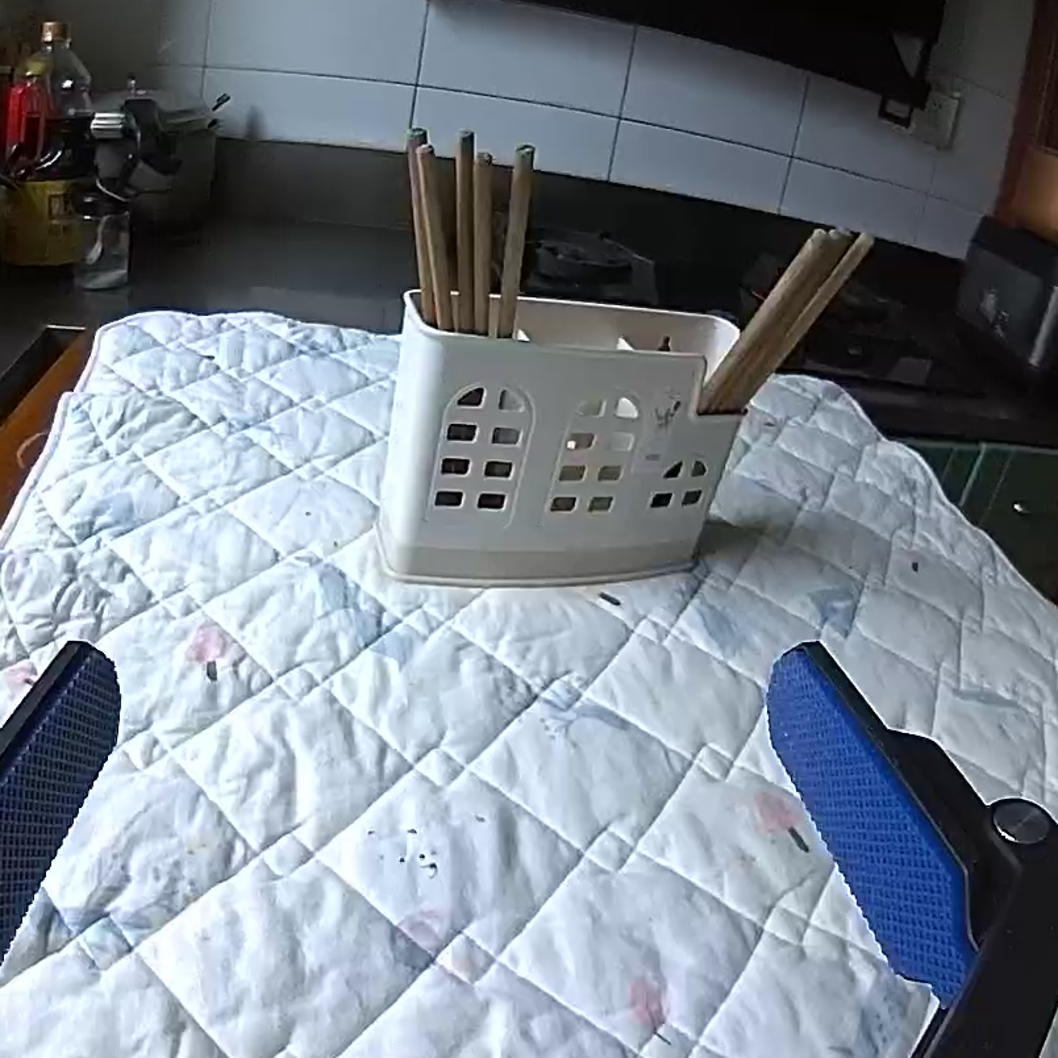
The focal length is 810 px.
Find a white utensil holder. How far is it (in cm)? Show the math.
Position in the image: (555, 453)
Opposite edges: (549, 584), (576, 302)
Size in pixels = sqrt((576 - 549)^2 + (584 - 302)^2) = 283 px
True size: about 15.6 cm
Distance = focal length * true size / size in pixels = 810 * 15.6 / 283 = 44.7 cm
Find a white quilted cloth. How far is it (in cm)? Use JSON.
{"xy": [424, 898], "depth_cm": 25.7}
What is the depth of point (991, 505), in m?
0.97
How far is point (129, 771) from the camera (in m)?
0.29
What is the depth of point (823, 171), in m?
1.28
